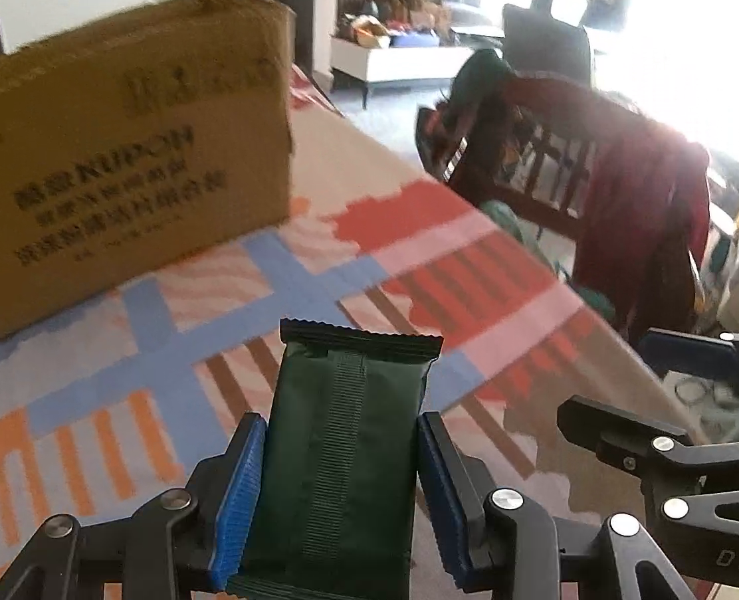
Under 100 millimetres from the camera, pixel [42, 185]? no
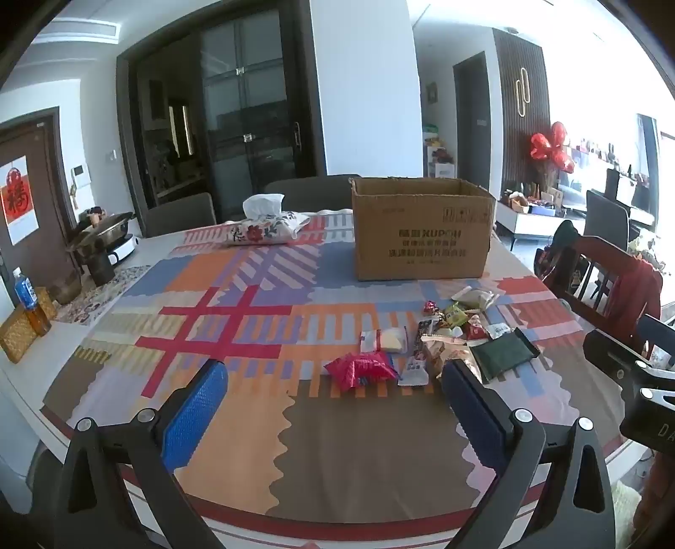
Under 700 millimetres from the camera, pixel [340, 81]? no
